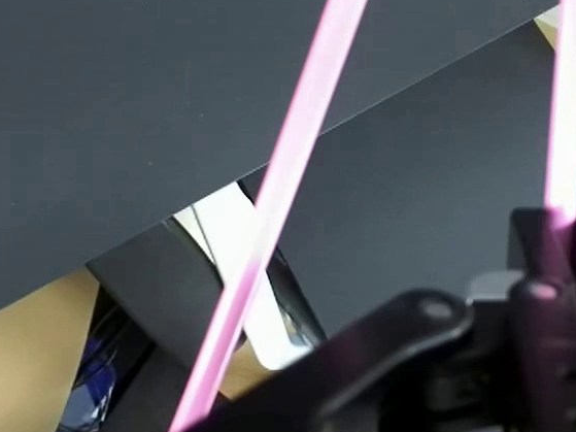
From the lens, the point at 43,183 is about 0.505 metres away.
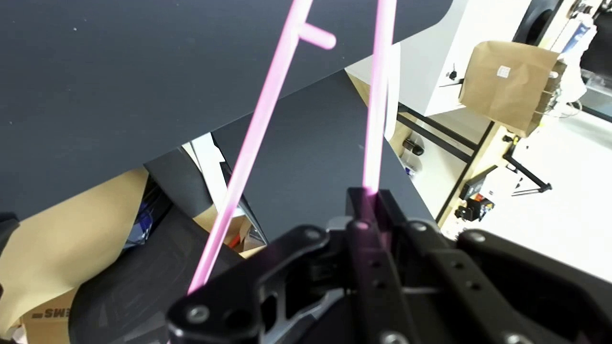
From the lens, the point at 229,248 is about 0.819 metres away.
